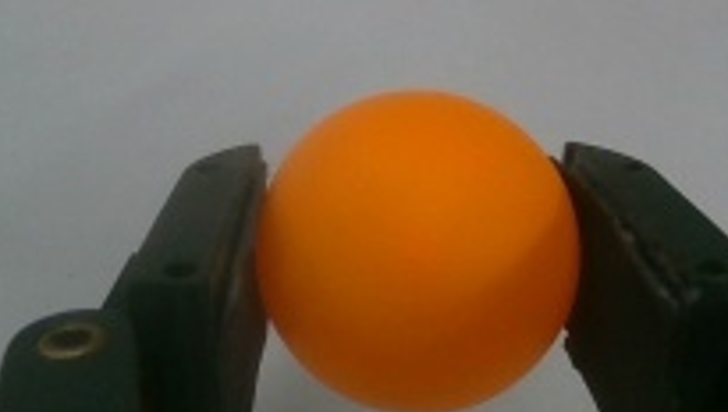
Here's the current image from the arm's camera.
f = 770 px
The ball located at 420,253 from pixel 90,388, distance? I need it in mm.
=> 30 millimeters.
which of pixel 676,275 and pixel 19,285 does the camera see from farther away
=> Pixel 19,285.
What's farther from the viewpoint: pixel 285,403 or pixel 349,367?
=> Pixel 285,403.
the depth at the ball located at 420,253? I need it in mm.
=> 70 millimeters.
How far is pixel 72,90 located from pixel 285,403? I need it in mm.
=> 81 millimeters.
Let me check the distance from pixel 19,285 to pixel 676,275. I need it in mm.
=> 121 millimeters.
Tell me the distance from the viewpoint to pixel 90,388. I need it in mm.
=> 62 millimeters.
